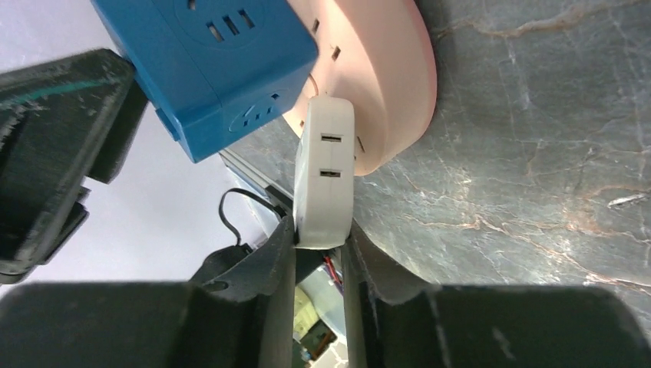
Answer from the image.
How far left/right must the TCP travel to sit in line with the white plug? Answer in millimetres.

2 millimetres right

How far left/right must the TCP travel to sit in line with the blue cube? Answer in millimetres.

38 millimetres left

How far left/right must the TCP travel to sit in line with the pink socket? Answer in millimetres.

23 millimetres right

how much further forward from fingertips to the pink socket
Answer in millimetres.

Around 20 millimetres

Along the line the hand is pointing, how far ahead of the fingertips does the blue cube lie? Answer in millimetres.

Around 29 millimetres

